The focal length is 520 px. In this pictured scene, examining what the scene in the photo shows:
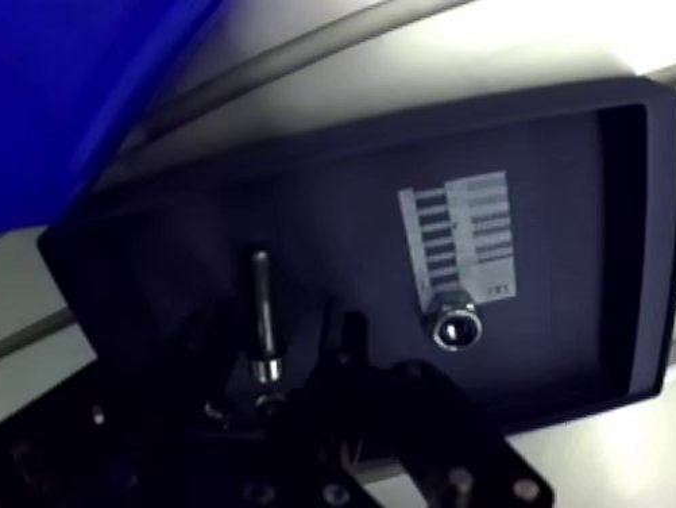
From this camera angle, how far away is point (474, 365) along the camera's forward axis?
0.655 feet

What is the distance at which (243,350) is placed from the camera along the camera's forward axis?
197 millimetres

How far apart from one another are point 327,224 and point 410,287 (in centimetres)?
3.8

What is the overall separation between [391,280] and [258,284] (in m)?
0.047

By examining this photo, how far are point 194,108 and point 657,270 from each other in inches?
6.58

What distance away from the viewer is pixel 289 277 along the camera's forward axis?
18.4 cm

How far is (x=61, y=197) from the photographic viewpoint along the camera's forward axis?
0.133 m

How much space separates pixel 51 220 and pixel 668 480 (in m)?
0.330

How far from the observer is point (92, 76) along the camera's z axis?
15.1 cm

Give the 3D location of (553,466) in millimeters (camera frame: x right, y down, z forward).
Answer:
(108, 107, 229)

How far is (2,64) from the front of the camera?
14.9 centimetres

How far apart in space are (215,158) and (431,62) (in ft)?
0.248

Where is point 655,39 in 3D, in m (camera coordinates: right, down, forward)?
(0.106, -0.074, 0.140)

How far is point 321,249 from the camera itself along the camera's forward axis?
0.178 metres

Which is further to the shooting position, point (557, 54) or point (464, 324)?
point (464, 324)

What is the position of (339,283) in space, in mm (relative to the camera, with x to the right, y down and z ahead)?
(0, 10, 184)

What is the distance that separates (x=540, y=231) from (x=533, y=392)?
0.076 metres

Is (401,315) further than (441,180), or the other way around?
(401,315)

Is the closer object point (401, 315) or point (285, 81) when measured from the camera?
point (285, 81)

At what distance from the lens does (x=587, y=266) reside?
0.176 meters

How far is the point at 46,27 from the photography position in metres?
0.145
